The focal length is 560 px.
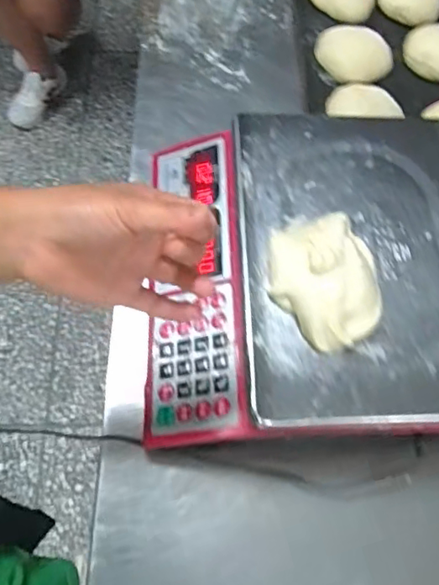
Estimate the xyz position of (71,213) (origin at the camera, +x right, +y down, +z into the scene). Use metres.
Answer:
(-0.080, -0.043, 0.299)

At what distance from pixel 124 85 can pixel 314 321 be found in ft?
4.717

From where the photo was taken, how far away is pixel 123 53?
1731mm

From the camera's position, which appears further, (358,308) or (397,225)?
(397,225)

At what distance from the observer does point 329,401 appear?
1.433 ft

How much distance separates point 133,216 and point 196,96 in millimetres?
431

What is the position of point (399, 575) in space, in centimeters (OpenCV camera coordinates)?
(14.6, 22.4, 49.7)

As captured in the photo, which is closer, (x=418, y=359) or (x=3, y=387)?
(x=418, y=359)

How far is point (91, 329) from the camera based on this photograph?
1363mm

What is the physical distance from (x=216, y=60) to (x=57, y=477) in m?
0.931

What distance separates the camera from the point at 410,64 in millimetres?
709

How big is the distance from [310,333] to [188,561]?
21.0cm

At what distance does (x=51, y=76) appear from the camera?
1.536 m

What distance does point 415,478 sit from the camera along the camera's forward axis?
0.524m

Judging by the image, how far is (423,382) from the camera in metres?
0.450

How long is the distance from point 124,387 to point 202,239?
17.68 inches

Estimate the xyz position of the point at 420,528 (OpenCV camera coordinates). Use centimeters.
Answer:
(17.1, 19.4, 51.2)

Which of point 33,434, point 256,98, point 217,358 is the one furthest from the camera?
point 33,434

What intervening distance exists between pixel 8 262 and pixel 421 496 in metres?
0.408

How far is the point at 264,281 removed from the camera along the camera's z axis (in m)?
0.466

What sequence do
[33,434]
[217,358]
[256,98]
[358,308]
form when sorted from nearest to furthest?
[358,308] → [217,358] → [256,98] → [33,434]

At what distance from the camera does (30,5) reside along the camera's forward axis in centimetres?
117.3
